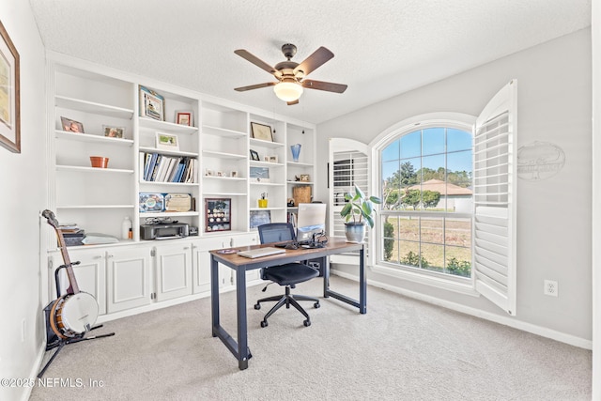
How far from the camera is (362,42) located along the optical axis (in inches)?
97.7

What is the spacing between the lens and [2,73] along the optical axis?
4.80ft

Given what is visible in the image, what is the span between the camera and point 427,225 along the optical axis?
138 inches

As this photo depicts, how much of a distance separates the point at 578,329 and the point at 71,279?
416 cm

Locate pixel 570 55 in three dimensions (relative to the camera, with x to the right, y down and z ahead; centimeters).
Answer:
(223, -119, 234)

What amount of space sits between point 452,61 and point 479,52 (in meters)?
0.23

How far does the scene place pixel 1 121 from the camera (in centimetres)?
143

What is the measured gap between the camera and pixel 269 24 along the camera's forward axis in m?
2.24

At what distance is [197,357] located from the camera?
2.23 metres

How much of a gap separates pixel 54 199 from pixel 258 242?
2.31 meters

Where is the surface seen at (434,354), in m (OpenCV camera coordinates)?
(1.05, 1.21, 2.22)

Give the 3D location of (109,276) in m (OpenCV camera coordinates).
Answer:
(-1.92, 0.76, 2.84)

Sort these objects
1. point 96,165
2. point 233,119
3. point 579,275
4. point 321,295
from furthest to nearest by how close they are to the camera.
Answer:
point 233,119 > point 321,295 > point 96,165 > point 579,275

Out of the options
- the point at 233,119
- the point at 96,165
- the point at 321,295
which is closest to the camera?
the point at 96,165

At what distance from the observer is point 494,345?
2.35 m

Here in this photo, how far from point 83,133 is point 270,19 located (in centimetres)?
221

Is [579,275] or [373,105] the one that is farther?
[373,105]

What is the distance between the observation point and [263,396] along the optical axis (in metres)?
1.80

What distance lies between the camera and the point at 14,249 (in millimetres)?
1676

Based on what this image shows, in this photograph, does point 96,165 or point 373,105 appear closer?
point 96,165

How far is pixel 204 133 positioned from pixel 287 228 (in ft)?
6.00

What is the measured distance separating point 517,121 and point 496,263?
1.32 metres
